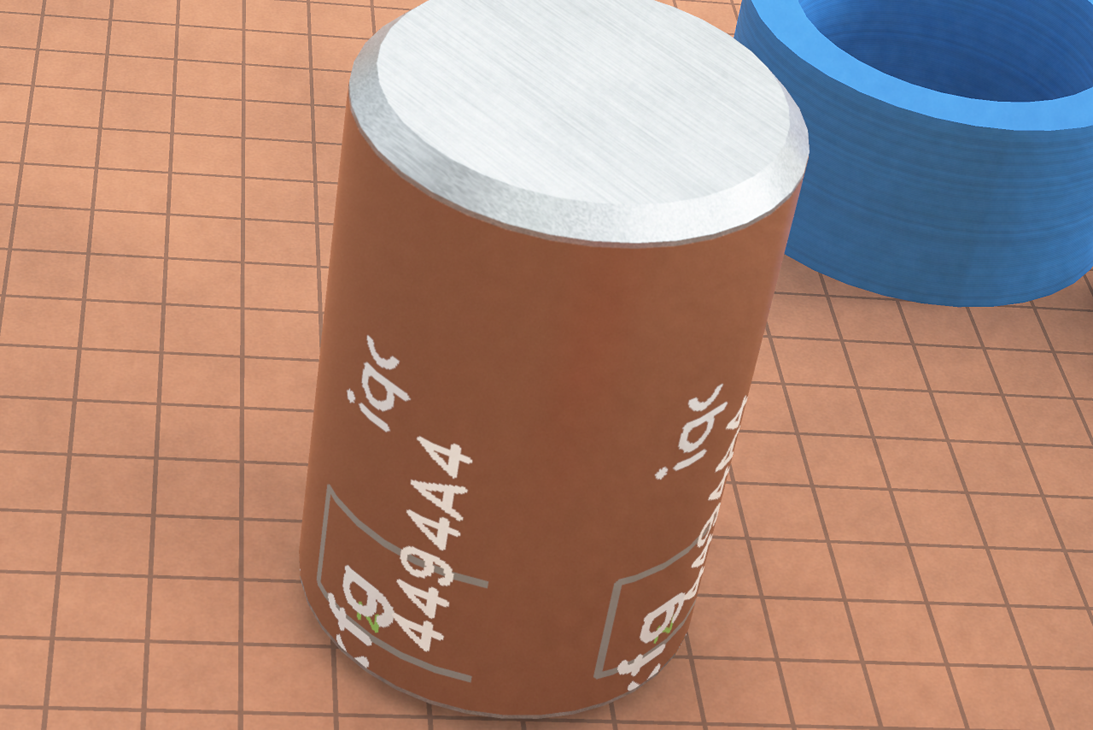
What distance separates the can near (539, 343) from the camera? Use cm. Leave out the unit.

35

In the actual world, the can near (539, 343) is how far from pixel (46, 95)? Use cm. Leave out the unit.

23

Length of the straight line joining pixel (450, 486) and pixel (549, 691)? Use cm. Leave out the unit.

5

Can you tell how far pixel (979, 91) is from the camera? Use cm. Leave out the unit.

58

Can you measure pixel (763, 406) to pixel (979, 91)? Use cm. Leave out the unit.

14

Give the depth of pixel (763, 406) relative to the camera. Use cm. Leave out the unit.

48

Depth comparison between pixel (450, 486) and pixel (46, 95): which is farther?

pixel (46, 95)

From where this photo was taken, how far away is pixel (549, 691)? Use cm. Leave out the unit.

40

